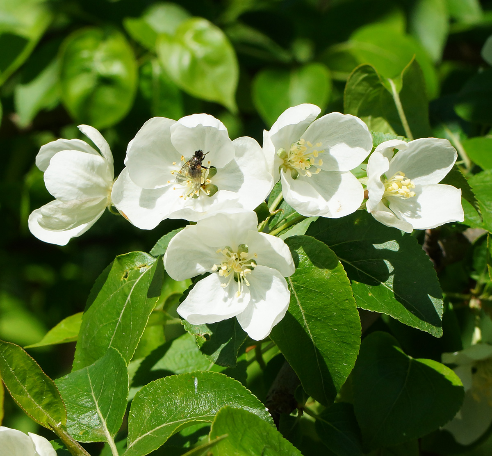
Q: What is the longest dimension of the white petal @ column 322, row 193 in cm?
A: 2.1 centimeters
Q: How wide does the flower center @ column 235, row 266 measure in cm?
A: 1.3 centimeters
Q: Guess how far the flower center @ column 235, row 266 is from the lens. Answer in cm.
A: 18.7 centimeters
